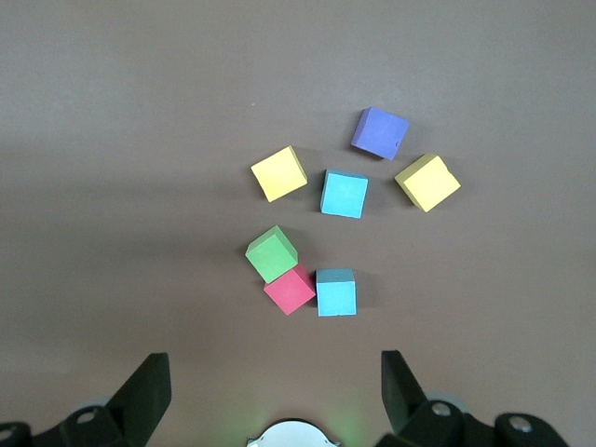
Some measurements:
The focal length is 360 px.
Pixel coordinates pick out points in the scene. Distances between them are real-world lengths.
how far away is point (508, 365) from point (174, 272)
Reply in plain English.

About 62.6 cm, straight-line.

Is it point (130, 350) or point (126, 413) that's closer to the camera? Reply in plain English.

Should be point (126, 413).

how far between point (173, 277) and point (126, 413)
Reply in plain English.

It's about 54.2 cm.

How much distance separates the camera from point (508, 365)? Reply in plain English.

Its depth is about 65.3 cm.

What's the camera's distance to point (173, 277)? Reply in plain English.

62.8 cm from the camera.

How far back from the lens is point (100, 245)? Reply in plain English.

61.4 cm from the camera.

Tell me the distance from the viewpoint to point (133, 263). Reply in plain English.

Estimated at 62.2 cm.

